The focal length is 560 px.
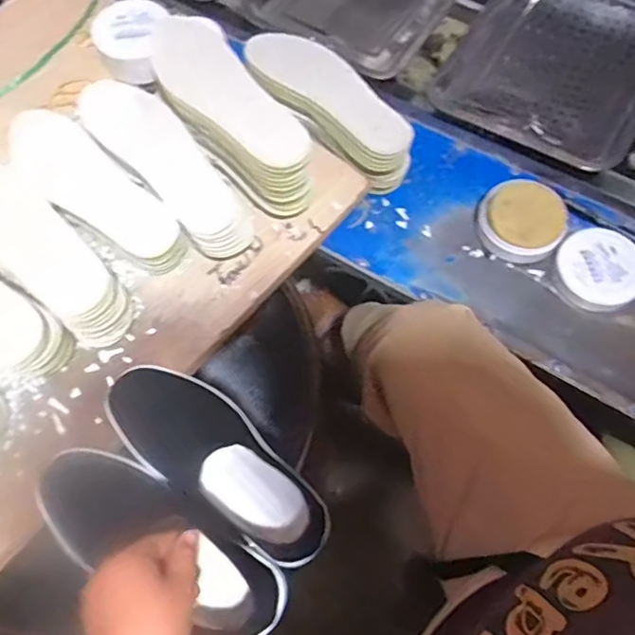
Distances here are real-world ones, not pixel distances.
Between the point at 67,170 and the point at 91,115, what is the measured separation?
89 millimetres

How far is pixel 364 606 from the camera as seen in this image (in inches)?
43.19

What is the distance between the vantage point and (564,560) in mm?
319

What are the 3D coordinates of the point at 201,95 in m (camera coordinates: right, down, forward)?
(-0.139, -0.266, 0.675)

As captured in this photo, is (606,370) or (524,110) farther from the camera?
(524,110)

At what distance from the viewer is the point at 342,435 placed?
1098 millimetres

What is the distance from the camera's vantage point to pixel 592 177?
0.714 m

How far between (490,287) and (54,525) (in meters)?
0.547

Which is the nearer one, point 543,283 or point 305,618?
point 543,283

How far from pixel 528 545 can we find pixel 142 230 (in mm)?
503

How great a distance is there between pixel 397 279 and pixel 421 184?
0.511 ft

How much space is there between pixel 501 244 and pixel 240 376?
56.4 cm

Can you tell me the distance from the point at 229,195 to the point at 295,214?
0.083m

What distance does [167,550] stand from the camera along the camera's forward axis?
17.72 inches

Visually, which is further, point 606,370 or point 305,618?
point 305,618

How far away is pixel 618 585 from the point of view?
0.285m

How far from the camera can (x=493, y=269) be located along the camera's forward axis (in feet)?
2.340

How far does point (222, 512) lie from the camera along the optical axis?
1.808 ft

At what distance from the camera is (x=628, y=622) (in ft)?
0.883

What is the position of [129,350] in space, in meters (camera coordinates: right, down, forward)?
(-0.208, 0.036, 0.622)

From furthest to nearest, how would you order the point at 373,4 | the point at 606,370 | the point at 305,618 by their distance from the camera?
the point at 373,4 → the point at 305,618 → the point at 606,370

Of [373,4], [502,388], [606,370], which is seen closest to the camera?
[502,388]

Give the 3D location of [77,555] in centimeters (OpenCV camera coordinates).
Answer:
(-22.8, 22.6, 53.5)
